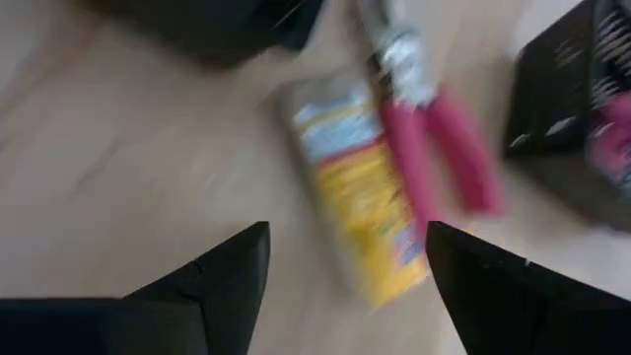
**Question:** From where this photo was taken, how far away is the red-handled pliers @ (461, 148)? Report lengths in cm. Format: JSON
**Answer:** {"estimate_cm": 16}

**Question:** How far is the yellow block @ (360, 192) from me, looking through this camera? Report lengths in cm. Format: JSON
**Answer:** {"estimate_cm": 13}

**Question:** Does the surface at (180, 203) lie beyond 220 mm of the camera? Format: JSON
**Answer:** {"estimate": false}

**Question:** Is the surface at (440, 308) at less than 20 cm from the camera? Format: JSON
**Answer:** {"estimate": true}

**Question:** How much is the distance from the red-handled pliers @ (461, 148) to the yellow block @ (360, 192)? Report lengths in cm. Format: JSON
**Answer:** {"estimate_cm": 7}

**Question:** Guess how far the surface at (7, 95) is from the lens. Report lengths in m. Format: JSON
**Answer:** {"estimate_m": 0.10}

